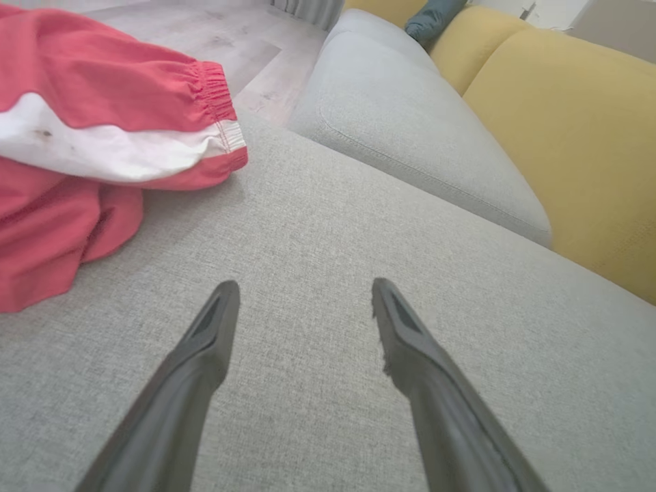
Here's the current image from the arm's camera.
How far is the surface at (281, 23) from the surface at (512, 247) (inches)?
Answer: Best guess: 116.1 inches.
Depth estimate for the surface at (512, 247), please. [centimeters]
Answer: That's 41.0 centimeters.
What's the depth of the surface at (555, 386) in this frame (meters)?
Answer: Somewhere near 0.249 meters.
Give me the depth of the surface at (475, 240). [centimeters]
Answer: Somewhere near 37.0 centimeters.
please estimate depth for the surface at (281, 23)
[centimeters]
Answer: Somewhere near 268.6 centimeters.
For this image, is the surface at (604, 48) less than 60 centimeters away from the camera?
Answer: No.
